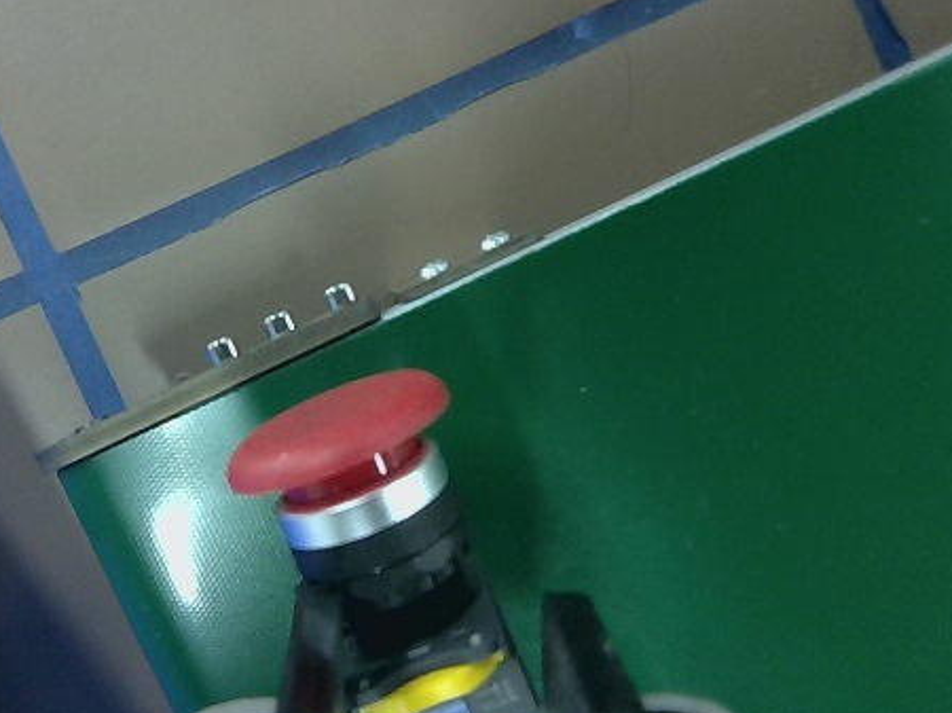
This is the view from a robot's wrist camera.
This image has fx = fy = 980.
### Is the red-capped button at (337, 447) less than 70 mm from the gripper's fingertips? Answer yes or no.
Yes.

